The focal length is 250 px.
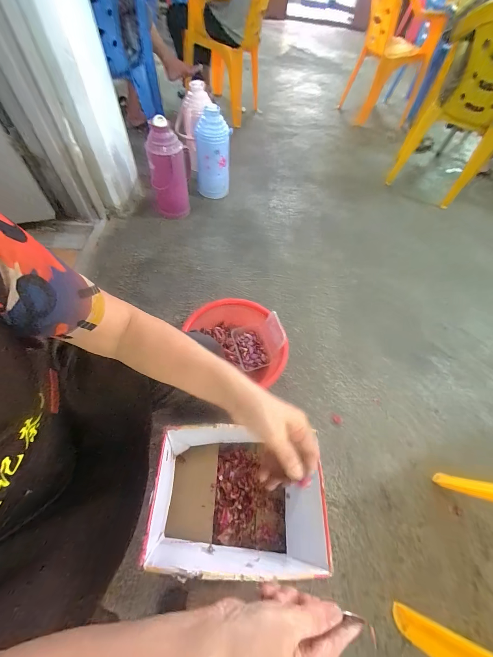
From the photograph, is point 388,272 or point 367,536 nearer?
point 367,536

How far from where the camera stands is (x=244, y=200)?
1.362 metres

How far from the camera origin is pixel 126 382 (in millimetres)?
442

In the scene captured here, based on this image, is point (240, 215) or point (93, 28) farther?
point (240, 215)

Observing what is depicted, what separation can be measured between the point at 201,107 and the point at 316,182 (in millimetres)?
738

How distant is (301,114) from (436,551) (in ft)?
9.011

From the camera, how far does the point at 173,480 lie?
2.196 feet

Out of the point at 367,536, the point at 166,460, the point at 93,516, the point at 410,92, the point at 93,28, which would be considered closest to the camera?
the point at 93,516

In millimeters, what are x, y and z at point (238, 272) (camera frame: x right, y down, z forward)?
(-38, -249, 1107)

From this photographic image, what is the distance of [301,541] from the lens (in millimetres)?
614

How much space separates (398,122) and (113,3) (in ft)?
6.811

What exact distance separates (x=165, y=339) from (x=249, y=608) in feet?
0.983

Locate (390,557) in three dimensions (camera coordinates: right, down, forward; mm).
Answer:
(374, 594, 648)

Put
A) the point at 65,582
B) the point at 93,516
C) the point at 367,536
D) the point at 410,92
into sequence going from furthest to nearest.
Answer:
the point at 410,92 → the point at 367,536 → the point at 93,516 → the point at 65,582

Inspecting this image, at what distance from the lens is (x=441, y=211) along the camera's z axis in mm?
1471

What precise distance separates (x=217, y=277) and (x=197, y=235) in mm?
284

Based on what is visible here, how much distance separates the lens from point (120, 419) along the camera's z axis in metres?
0.432

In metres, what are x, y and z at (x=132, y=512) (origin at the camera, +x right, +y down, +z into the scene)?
(-0.179, 0.289, 0.393)

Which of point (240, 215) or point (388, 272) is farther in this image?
point (240, 215)

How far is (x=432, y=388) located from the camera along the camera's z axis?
35.66 inches

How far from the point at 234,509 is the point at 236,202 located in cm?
135.6

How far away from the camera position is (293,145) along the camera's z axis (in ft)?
5.874

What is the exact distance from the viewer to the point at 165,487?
60.7 centimetres
